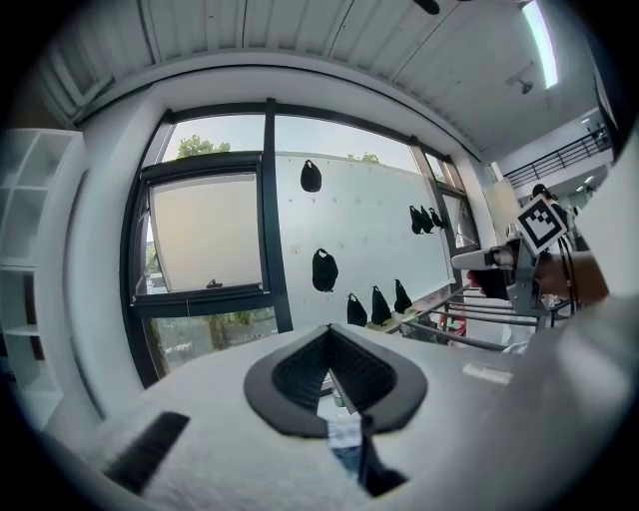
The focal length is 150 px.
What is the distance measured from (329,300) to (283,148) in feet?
3.614

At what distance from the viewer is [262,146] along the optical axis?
87.5cm

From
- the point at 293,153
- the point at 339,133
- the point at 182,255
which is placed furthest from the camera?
the point at 339,133

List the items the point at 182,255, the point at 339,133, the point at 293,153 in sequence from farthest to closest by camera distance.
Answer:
the point at 339,133 → the point at 293,153 → the point at 182,255

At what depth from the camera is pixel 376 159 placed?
1.223 meters

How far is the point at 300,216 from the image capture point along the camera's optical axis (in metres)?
0.905

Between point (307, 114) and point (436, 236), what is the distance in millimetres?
1679

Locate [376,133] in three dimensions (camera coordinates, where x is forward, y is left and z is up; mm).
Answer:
(1305, -566, 1256)

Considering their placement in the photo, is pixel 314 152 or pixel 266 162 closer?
pixel 266 162

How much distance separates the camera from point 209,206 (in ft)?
2.557

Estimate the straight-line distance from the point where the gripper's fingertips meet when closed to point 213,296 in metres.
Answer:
0.754

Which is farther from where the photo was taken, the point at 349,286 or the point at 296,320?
the point at 349,286

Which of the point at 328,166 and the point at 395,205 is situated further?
the point at 395,205

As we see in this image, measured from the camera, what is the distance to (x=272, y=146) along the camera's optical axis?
81.5cm

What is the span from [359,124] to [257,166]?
1157 millimetres

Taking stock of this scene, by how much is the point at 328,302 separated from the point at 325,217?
536mm

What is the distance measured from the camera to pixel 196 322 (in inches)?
25.26

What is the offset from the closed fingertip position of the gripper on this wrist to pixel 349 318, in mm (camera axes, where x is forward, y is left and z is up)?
(754, -154, -354)

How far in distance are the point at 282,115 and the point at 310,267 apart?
51.41 inches

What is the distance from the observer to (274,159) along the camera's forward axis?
0.807m

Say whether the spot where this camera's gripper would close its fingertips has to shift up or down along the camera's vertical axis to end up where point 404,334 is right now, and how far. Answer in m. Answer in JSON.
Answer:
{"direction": "down", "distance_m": 0.267}

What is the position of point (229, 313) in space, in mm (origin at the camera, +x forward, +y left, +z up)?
(692, 498, -330)

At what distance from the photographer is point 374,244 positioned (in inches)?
40.95

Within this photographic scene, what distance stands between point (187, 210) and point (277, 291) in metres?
0.770

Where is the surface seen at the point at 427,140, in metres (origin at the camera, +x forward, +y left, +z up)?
(1.464, -1.363, 1.461)

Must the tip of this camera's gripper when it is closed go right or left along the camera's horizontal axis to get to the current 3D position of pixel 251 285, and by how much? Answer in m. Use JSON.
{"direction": "left", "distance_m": 0.359}

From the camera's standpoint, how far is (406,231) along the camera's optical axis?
1168mm
